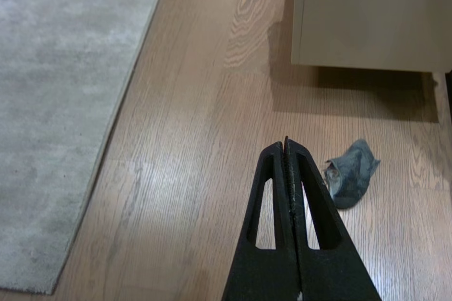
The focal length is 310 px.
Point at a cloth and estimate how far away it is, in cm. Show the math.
Pixel: (349, 177)
Opposite edges: (339, 156), (364, 193)
Size in the image = √((364 − 339)² + (193 − 156)²) = 45 px
Physical size ≈ 10.1 cm
Depth = focal length × physical size ÷ size in the image = 310 × 10.1 ÷ 45 = 69.6 cm
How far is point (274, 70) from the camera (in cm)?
90.0
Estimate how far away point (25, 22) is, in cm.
102.7
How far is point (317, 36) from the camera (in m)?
0.68
